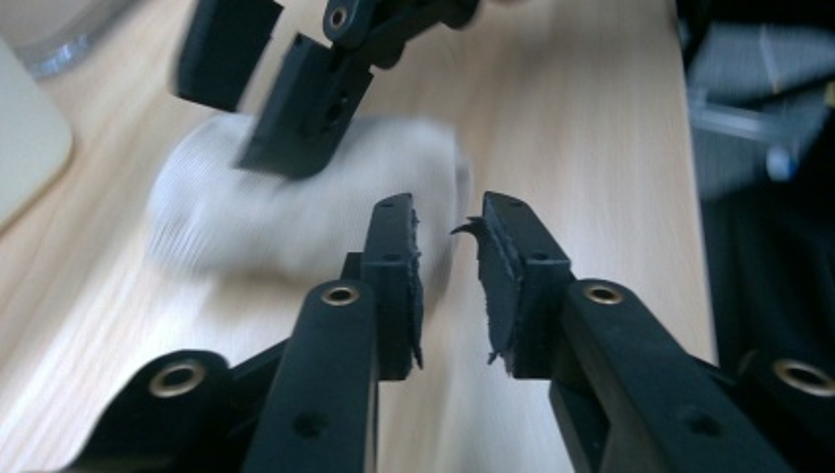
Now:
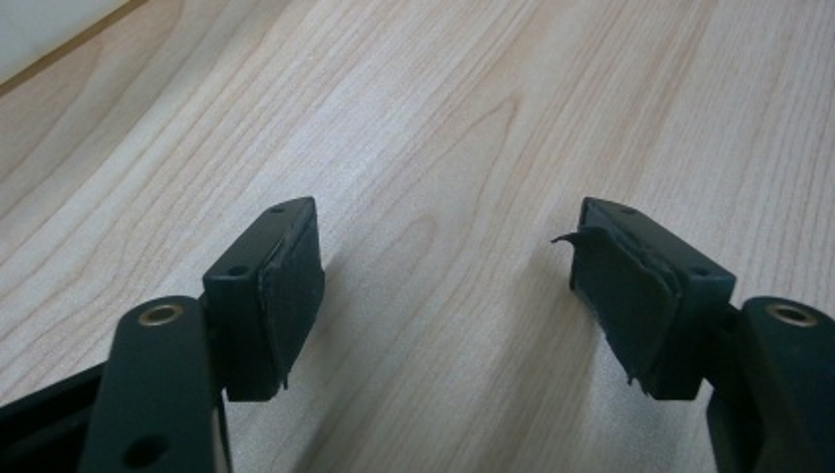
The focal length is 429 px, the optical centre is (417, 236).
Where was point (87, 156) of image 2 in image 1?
out of view
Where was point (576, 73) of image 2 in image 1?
out of view
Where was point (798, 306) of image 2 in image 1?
on the gripper
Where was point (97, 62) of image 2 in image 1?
out of view
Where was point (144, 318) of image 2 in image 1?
on the gripper
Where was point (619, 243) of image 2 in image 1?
on the gripper
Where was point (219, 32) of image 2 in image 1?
out of view
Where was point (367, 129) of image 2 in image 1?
out of view
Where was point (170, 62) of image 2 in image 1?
out of view
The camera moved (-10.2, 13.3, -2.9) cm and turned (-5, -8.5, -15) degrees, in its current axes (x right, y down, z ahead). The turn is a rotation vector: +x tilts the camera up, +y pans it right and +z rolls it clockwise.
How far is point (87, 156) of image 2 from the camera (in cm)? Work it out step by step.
In image 1: out of view, so can't triangulate
Depth by eye ≈ 12.1 cm
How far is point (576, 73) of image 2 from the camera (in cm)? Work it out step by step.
In image 1: out of view, so can't triangulate
Depth by eye ≈ 13.6 cm
